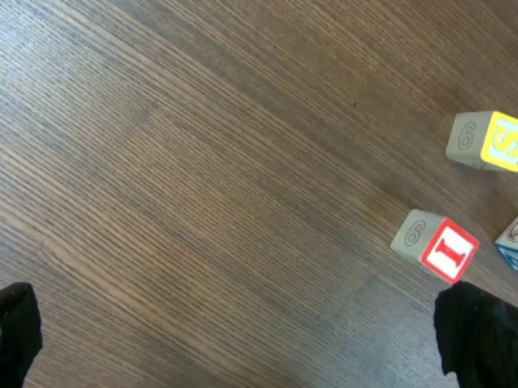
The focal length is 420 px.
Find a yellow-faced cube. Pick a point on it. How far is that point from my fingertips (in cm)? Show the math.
Where the fingertips would meet: at (241, 305), depth: about 9.5 cm
Yellow-faced cube: at (490, 138), depth: about 24.0 cm
Ahead = object depth - fingertip depth = 24.0 - 9.5 = 14.5 cm
Right of the fingertips: about 14.2 cm
Down from the fingertips: about -4.4 cm
Distance = sqrt(ahead^2 + right^2 + down^2) = sqrt(14.5^2 + 14.2^2 + (-4.4)^2) = 20.8 cm
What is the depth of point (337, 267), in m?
0.255
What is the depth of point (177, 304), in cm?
23.5
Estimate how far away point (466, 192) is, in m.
0.273
